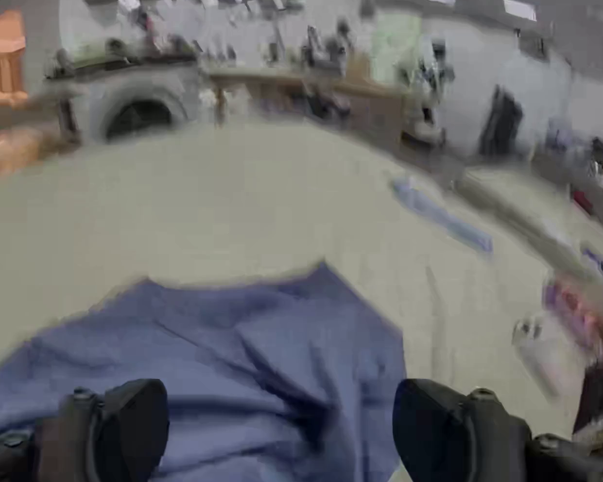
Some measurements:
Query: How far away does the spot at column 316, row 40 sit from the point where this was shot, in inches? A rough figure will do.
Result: 169 in
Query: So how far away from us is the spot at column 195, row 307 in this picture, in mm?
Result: 244 mm
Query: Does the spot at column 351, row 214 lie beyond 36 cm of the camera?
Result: yes
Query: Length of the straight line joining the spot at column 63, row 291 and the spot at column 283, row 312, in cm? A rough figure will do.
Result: 27 cm
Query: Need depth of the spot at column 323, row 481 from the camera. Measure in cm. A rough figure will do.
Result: 15 cm
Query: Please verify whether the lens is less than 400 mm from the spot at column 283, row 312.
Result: yes
